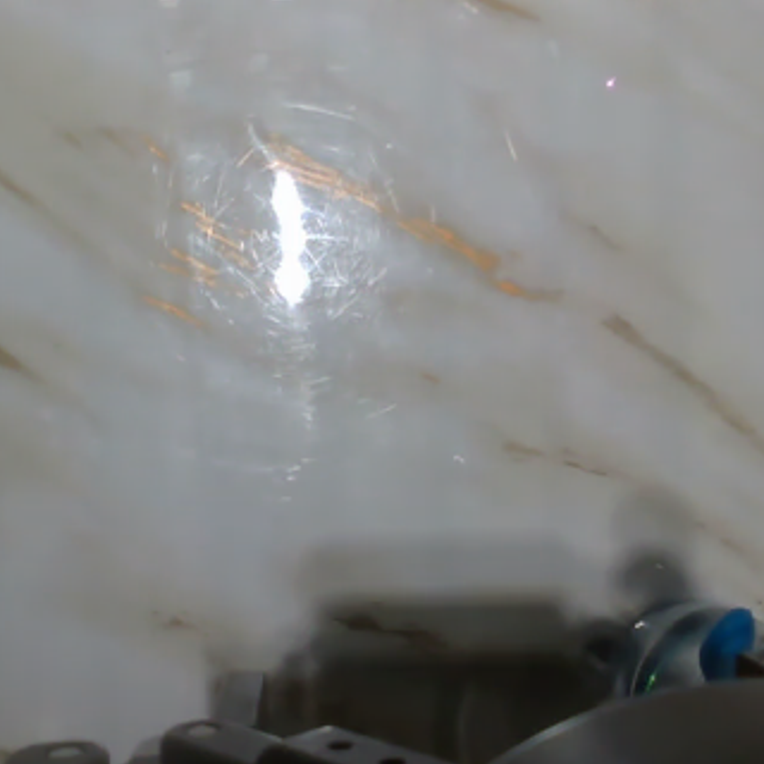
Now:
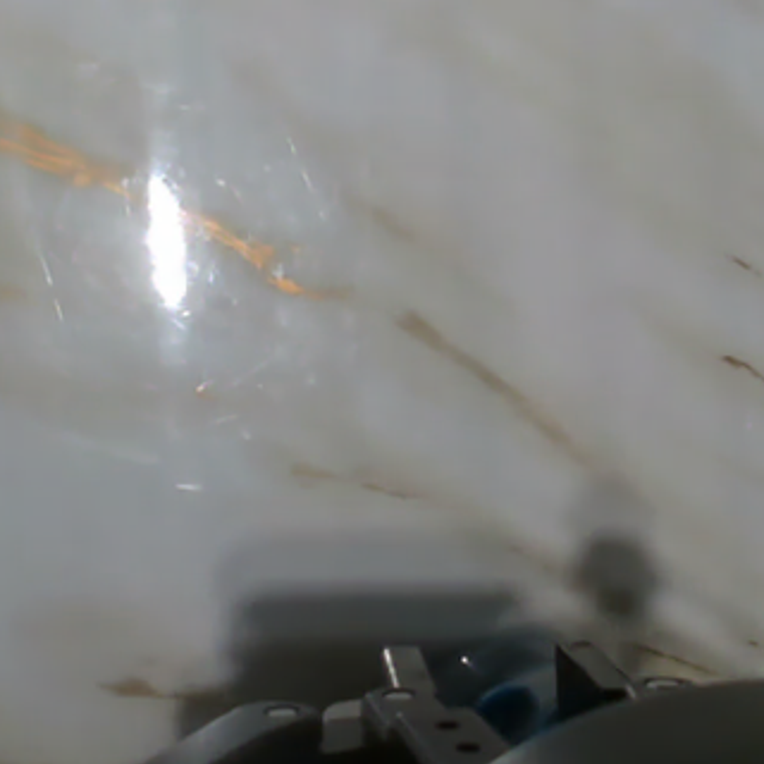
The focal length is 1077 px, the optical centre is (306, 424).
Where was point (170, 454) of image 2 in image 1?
[402, 428]
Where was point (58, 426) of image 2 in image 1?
[310, 400]
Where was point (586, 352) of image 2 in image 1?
out of view
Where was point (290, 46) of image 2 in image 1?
[521, 83]
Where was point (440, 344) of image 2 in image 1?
[640, 343]
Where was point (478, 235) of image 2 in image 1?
[679, 249]
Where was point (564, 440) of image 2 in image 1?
[747, 432]
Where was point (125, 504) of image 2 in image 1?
[362, 468]
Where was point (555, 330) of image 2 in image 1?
[743, 335]
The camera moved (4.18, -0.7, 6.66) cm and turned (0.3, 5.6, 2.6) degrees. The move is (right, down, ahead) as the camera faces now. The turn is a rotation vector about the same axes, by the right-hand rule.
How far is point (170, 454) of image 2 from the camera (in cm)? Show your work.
Same point in image 1: (402, 428)
Lens distortion: small
With the camera's turn undone = (402, 428) rotated by (-0.3, -5.6, -2.6) degrees = (297, 432)
Shift in x = 297 - 170 = 127 px
Pixels from centre = 297 - 306 = -9 px
Depth = (focal length * move right - pixels from centre * move ahead) / shift = (1077 * 4.18 - (-9) * 6.66) / 127 = (4501.86 - (-59.94)) / 127 = 4561.8 / 127 = 35.9 cm
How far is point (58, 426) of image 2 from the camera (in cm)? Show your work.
Same point in image 1: (310, 400)
Lens distortion: small
With the camera's turn undone = (310, 400) rotated by (-0.3, -5.6, -2.6) degrees = (204, 408)
Shift in x = 204 - 58 = 146 px
Pixels from centre = 204 - 306 = -102 px
Depth = (focal length * move right - pixels from centre * move ahead) / shift = (1077 * 4.18 - (-102) * 6.66) / 146 = (4501.86 - (-679.32)) / 146 = 5181.18 / 146 = 35.5 cm
